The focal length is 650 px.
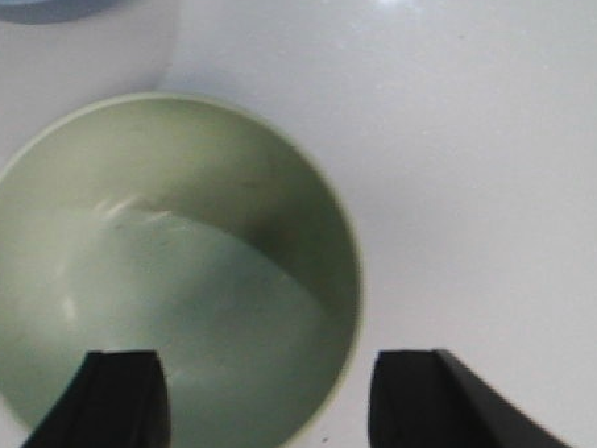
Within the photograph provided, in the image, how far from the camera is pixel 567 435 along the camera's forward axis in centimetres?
27.1

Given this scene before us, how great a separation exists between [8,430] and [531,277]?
22.5cm

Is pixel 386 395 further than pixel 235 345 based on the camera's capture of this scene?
No

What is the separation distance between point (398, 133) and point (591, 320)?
111 mm

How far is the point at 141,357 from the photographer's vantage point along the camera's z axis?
105mm

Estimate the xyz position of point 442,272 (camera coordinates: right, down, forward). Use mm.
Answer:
(60, 20, 278)

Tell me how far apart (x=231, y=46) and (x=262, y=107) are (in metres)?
0.031

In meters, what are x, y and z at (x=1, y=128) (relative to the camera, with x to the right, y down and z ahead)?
(-0.129, -0.042, 0.277)

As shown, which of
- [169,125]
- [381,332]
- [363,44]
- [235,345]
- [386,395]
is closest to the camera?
[386,395]

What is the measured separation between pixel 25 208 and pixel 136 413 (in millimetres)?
148

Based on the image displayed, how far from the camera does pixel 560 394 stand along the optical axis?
273mm

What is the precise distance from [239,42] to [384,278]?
12.2 cm

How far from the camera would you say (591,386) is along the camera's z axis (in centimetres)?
27.5

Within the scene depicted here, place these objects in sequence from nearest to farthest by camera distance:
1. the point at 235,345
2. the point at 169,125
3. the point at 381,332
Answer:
the point at 169,125
the point at 235,345
the point at 381,332

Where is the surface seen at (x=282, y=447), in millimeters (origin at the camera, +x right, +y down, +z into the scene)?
(-5, 70, 204)

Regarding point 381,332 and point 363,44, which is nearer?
point 381,332

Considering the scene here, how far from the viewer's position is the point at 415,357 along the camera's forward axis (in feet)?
0.364

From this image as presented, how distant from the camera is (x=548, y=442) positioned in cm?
8.4

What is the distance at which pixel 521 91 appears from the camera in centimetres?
29.3

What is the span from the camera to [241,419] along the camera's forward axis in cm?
22.8

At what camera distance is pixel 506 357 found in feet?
0.900

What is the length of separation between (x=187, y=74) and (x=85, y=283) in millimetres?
104

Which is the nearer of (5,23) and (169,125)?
(169,125)
